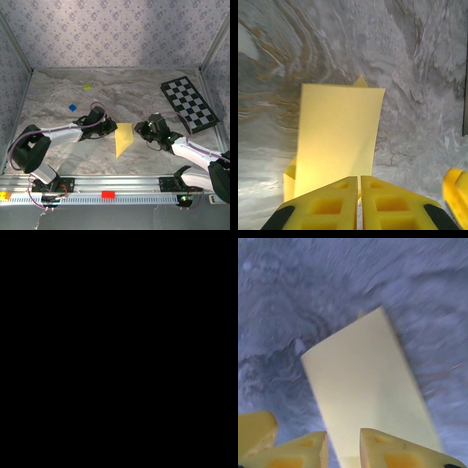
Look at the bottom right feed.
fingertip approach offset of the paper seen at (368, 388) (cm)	9
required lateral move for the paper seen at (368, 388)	right
